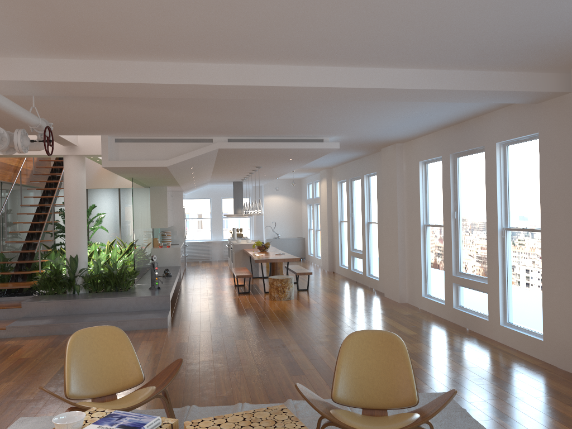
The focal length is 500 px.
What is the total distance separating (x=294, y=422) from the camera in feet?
8.16

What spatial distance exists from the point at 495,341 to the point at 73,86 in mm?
5223

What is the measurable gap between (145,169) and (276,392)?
4.25 metres

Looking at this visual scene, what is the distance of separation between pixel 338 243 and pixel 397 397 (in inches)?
369

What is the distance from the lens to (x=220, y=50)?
370 cm

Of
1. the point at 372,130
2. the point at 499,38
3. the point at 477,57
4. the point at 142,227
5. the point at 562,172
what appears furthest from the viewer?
the point at 142,227

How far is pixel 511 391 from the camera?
4.24m

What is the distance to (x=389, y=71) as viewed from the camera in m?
4.27

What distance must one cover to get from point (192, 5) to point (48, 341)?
16.8 ft

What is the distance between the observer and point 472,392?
4237mm

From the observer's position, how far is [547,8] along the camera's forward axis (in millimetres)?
3055

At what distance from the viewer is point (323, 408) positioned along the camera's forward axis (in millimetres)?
2938

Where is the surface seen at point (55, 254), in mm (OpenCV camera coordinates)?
(-4540, 796, 9737)

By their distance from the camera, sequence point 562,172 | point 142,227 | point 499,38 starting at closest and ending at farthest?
point 499,38
point 562,172
point 142,227

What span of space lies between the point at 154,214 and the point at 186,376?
24.1ft

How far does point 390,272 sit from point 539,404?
486cm

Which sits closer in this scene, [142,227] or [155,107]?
[155,107]

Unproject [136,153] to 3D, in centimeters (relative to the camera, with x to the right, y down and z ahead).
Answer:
(-214, -87, 707)

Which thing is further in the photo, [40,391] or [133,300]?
[133,300]

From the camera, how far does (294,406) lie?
398 cm

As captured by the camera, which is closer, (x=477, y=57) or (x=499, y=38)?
(x=499, y=38)

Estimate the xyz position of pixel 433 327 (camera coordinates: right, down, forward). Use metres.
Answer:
(1.97, 1.51, 6.63)

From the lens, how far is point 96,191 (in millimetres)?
12085
